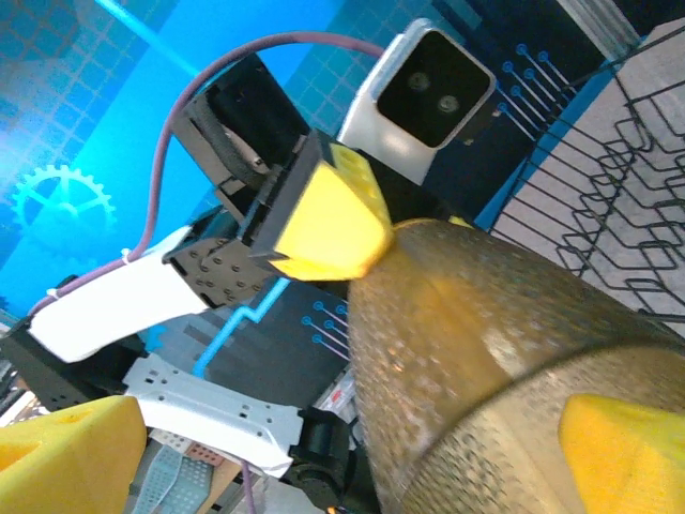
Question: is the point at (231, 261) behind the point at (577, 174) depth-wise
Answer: nope

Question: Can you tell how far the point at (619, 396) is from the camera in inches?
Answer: about 3.2 inches

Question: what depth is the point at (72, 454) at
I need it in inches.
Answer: about 2.8 inches

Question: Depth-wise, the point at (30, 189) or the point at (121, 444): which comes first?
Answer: the point at (121, 444)

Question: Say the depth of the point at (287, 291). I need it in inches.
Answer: about 30.0 inches

